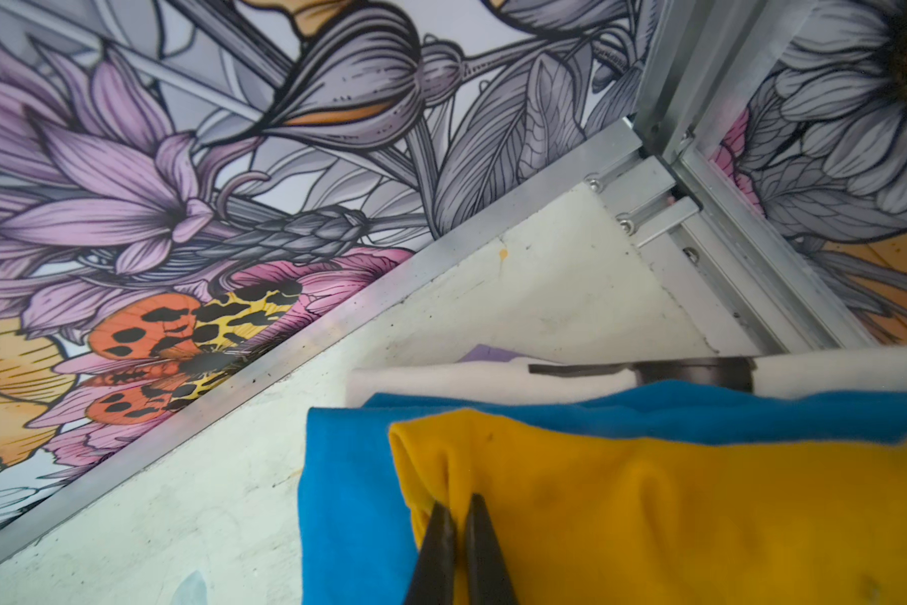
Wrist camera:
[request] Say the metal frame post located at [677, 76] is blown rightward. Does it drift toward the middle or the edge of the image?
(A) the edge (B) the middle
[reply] A
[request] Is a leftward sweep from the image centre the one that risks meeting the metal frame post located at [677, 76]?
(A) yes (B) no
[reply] B
